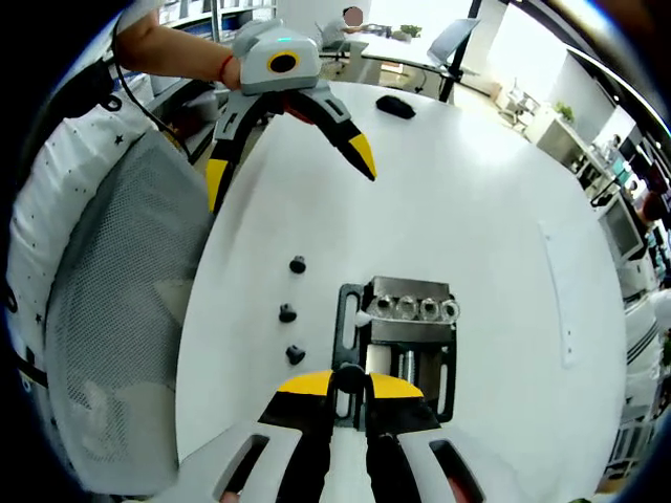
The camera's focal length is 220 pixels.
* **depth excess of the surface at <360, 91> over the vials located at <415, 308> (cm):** 27.0
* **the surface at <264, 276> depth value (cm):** 24.0
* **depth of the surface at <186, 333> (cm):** 20.3
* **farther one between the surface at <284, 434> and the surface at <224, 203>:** surface at <224, 203>
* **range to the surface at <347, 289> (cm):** 23.7
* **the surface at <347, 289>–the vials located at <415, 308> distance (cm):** 7.8
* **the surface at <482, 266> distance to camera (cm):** 27.2
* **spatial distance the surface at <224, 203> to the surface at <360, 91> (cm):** 47.4
